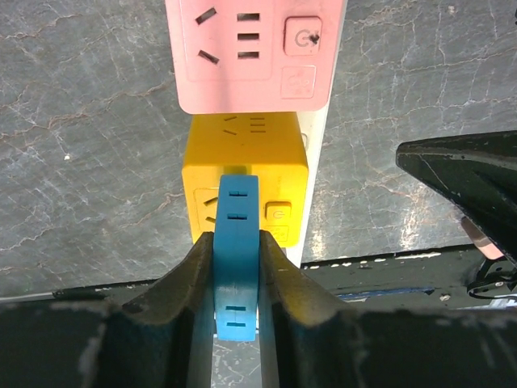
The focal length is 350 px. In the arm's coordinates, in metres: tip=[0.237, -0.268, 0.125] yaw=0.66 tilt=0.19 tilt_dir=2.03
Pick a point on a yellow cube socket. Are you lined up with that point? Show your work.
Yellow cube socket: pixel (241, 143)
Where the gripper would land: (230, 113)
Gap right in the picture ≈ 0.005 m
Gap up in the picture ≈ 0.021 m (measured in the arm's xy plane; from this camera angle, the point appears below the landing spot)
Picture right, in the arm's axes = (cos(yaw), sin(yaw)) = (cos(0.66), sin(0.66)) = (0.790, 0.613)
Picture up, in the arm's axes = (-sin(yaw), cos(yaw)) = (-0.613, 0.790)
Move = gap right · picture right + gap up · picture up = 0.005 · (0.790, 0.613) + 0.021 · (-0.613, 0.790) = (-0.009, 0.020) m
Target = tip + move = (0.237, -0.268) + (-0.009, 0.020) = (0.228, -0.248) m
Length of the move = √((-0.009)² + 0.020²) = 0.022 m
Lined up (within 0.02 m)? 0.022 ≥ 0.02, so no
